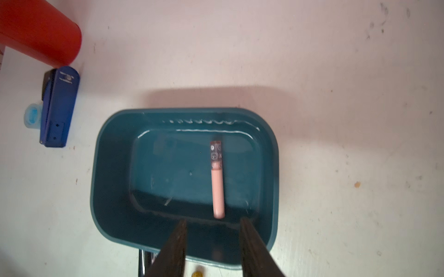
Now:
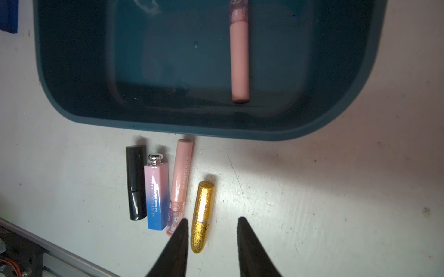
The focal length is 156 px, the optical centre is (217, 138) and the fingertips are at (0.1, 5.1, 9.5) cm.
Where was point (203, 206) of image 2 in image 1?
out of view
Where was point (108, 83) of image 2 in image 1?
[128, 193]
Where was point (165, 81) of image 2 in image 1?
[168, 195]
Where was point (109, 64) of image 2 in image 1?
[130, 180]
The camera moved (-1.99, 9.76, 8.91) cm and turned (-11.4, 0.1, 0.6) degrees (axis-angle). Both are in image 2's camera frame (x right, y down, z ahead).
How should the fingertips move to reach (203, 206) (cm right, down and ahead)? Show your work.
In image 1: out of view, so can't triangulate
Estimated depth ≈ 16.6 cm
Right of the camera ≈ -1.4 cm
Down from the camera ≈ 6.8 cm
Offset = (right, down, depth) − fingertips = (-1.4, 6.8, 16.6) − (0.1, 5.1, 9.5) = (-1.5, 1.7, 7.1) cm
Would the fingertips close on that exact spot? no
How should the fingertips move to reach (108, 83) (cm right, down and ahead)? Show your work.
In image 1: (128, 193)
Lens distortion: small, but non-square pixels can throw off triangulation
Estimated depth ≈ 18.5 cm
Right of the camera ≈ -12.9 cm
Down from the camera ≈ -6.1 cm
Offset = (right, down, depth) − fingertips = (-12.9, -6.1, 18.5) − (0.1, 5.1, 9.5) = (-13.0, -11.2, 9.0) cm
Would the fingertips close on that exact spot? no
